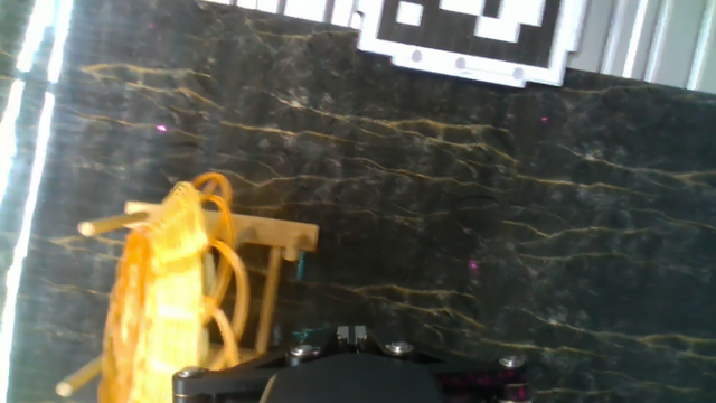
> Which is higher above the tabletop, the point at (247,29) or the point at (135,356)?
the point at (135,356)
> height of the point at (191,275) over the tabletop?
17.4 cm
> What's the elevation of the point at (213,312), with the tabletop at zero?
18.3 cm
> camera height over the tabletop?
43.3 cm
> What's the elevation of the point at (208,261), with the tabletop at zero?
16.7 cm
